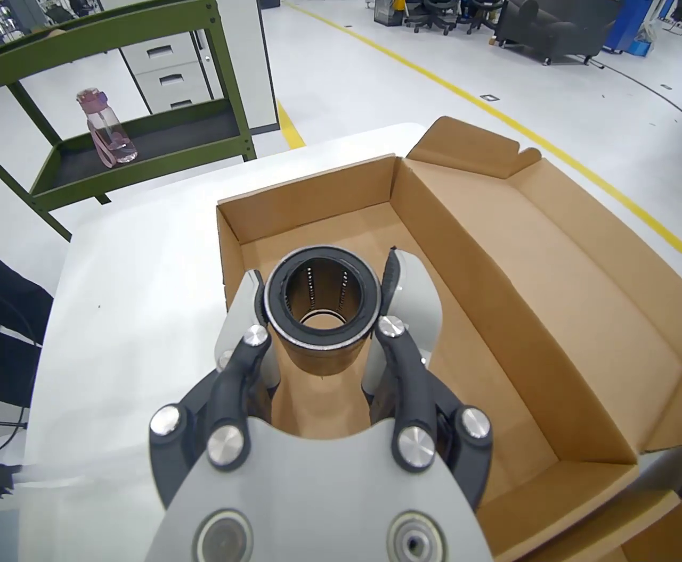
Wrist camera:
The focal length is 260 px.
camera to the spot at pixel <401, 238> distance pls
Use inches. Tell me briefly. Measured from the camera, the spot at pixel <401, 238> is 11.6 in away.
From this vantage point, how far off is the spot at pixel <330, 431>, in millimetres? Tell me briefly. The z-distance from the camera to the spot at pixel <330, 431> is 197 mm.
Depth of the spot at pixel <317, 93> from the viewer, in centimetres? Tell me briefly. In camera coordinates, the spot at pixel <317, 93> has a depth of 185.9 cm.
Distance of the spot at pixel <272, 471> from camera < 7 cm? Yes.
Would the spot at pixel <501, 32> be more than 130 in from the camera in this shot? No.
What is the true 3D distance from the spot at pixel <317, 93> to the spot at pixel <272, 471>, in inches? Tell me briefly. The spot at pixel <317, 93> and the spot at pixel <272, 471> are 89.1 in apart.
